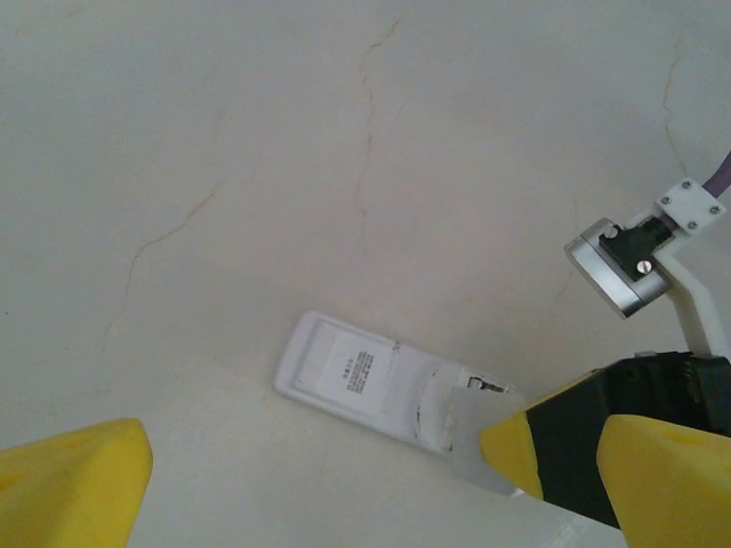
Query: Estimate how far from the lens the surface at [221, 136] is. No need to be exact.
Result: From the lens, the surface at [221, 136] is about 0.33 meters away.
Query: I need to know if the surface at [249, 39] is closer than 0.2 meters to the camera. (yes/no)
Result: no
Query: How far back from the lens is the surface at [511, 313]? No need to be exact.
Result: Seen from the camera, the surface at [511, 313] lies at a depth of 0.31 meters.
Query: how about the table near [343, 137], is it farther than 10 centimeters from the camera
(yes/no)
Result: yes
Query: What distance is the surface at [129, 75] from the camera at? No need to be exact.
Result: The camera is separated from the surface at [129, 75] by 0.35 meters.
